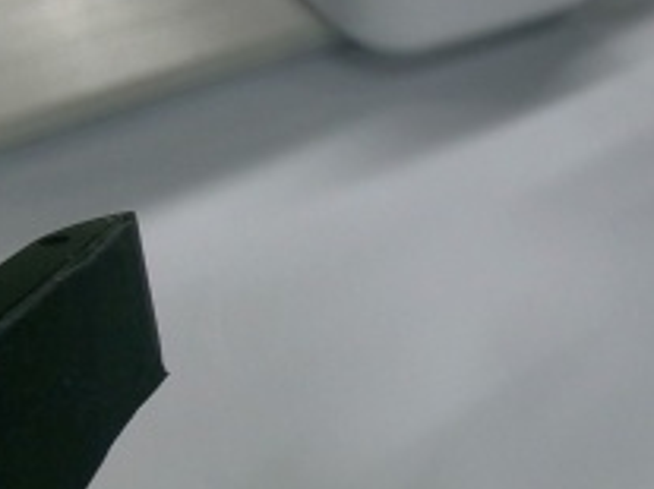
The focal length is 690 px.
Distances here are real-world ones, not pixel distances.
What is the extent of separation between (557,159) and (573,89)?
43 millimetres

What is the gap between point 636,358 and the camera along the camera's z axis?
0.584 ft

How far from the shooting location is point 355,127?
241 millimetres

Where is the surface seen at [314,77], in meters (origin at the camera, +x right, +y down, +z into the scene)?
(-0.004, -0.062, 0.260)

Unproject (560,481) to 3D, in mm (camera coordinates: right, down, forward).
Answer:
(56, 57, 156)

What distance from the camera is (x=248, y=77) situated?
0.259 metres

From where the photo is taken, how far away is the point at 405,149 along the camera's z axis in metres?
0.233

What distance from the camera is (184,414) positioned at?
0.559ft

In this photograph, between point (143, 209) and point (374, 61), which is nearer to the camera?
point (143, 209)

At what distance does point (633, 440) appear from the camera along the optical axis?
0.162m

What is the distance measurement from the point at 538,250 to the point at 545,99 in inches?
3.06

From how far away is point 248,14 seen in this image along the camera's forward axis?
25.9cm

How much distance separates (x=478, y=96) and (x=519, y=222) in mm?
65

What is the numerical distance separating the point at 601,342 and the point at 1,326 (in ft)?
0.509

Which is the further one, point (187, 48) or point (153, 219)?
point (187, 48)

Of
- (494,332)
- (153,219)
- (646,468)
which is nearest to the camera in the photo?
(646,468)

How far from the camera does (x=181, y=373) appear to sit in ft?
0.583

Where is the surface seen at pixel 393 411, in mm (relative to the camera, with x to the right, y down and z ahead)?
(17, 42, 169)

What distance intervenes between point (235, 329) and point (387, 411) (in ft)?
0.153

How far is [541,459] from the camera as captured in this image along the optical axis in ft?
0.524

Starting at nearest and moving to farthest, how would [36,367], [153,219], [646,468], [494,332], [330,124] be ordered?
[36,367] < [646,468] < [494,332] < [153,219] < [330,124]

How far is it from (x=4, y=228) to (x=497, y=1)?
0.179 m

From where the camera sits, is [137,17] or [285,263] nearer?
[285,263]
